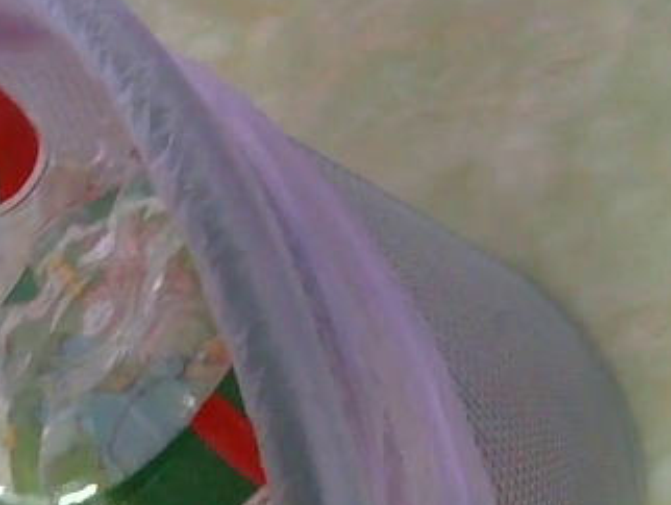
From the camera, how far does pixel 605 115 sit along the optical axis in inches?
13.71

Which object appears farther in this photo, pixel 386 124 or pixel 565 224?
pixel 386 124

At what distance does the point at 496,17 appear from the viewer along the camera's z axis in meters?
0.37

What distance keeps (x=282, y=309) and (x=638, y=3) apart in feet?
1.02

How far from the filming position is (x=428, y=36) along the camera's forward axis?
388 millimetres

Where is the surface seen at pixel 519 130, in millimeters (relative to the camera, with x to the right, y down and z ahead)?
(79, -53, 364)

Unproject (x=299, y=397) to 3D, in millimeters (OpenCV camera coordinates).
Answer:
(-4, 15, 85)

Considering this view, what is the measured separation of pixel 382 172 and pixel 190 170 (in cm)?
30.3

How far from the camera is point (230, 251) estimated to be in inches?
3.48

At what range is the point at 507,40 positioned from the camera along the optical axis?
0.37m

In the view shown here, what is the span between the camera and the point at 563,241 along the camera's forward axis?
34.9cm

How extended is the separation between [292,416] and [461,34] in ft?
1.06

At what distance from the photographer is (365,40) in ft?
1.32

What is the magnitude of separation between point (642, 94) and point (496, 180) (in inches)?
2.63

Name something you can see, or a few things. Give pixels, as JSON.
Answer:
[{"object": "green-labelled bottle", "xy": [126, 414]}]

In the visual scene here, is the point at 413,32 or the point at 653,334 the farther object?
the point at 413,32

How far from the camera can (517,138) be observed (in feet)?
1.19
